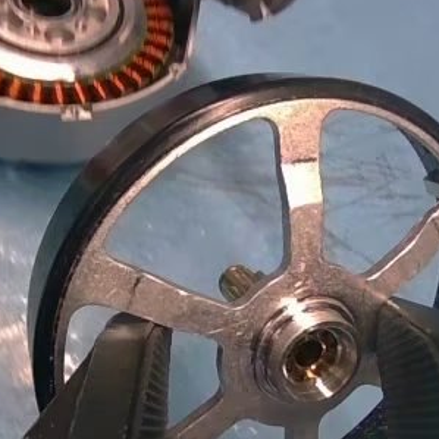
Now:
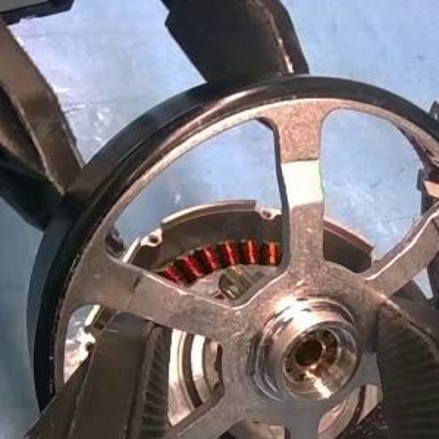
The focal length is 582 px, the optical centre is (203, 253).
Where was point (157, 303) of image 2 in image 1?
moved
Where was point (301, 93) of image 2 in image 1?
moved
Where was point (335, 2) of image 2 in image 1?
out of view
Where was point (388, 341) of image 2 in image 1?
on the gripper
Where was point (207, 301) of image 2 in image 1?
moved
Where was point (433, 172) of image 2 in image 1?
on the gripper
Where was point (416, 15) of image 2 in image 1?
out of view
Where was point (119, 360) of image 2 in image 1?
on the gripper
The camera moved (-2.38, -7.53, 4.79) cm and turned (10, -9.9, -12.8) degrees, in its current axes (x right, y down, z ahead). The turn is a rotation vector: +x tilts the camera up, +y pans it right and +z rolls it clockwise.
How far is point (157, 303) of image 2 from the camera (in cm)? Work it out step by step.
Match in image 1: it moved, so can't triangulate
Depth ≈ 8.6 cm
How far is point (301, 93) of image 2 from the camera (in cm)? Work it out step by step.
Match in image 1: it moved, so can't triangulate
Depth ≈ 8.5 cm
